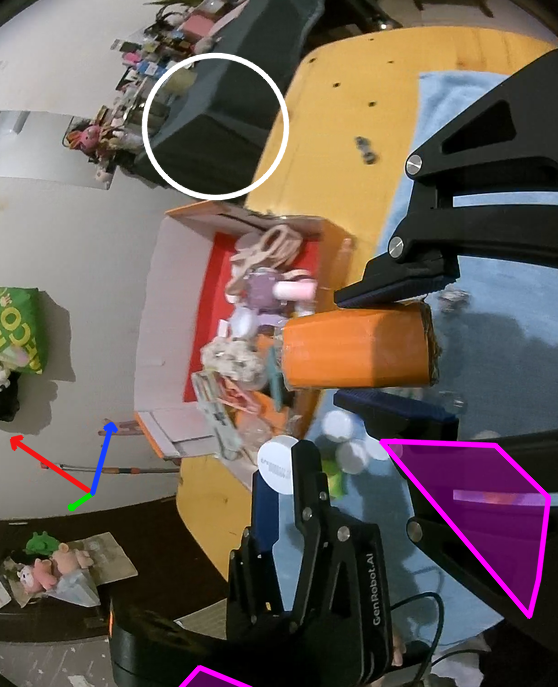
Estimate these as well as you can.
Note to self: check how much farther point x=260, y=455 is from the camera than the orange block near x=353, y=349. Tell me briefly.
Depth-wise, point x=260, y=455 exceeds the orange block near x=353, y=349 by 0.065 m.
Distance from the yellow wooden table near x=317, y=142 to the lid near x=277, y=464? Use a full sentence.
The lid near x=277, y=464 and the yellow wooden table near x=317, y=142 sit about 0.348 m from each other.
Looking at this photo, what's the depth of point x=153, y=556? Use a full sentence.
In this image, the depth of point x=153, y=556 is roughly 1.114 m.
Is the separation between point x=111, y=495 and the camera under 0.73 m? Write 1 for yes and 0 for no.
0
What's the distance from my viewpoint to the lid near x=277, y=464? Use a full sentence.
The range from the camera to the lid near x=277, y=464 is 0.163 m.
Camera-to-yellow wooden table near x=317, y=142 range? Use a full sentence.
The depth at the yellow wooden table near x=317, y=142 is 0.282 m.
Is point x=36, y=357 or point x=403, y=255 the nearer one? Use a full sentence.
Of point x=36, y=357 and point x=403, y=255, the one in front from the camera's view is point x=403, y=255.
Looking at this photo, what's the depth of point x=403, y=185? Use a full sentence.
Seen from the camera, point x=403, y=185 lies at a depth of 0.201 m.
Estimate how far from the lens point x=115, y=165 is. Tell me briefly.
The camera sees point x=115, y=165 at a depth of 0.814 m.
